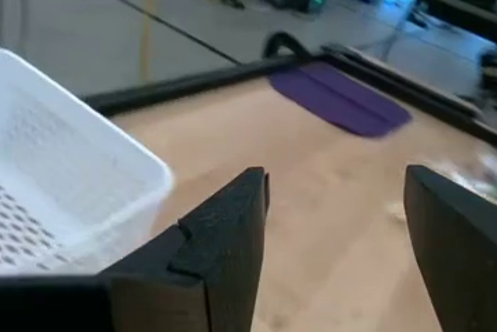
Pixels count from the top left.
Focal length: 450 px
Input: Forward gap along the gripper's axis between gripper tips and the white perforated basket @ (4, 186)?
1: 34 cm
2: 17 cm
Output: 2
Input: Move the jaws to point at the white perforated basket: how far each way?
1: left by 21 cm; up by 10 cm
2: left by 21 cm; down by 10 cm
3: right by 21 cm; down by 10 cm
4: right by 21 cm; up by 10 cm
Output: 2
